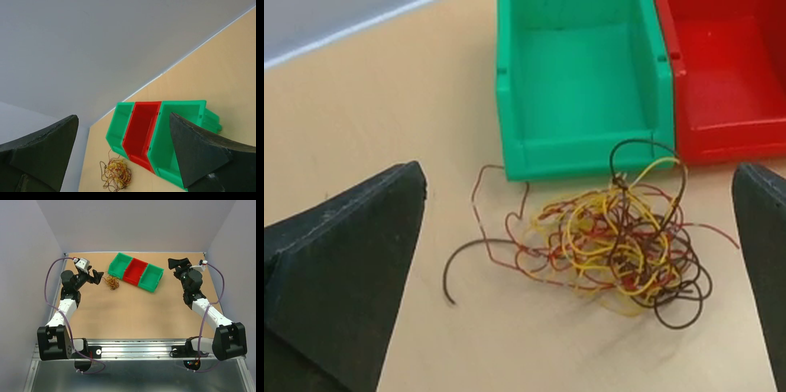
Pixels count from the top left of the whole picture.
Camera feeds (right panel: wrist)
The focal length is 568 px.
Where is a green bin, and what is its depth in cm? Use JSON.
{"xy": [574, 68], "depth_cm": 49.1}
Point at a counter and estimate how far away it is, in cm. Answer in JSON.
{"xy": [350, 133], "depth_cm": 45.2}
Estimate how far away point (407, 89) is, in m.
0.48
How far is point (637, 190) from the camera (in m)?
0.42
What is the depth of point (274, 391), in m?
0.08
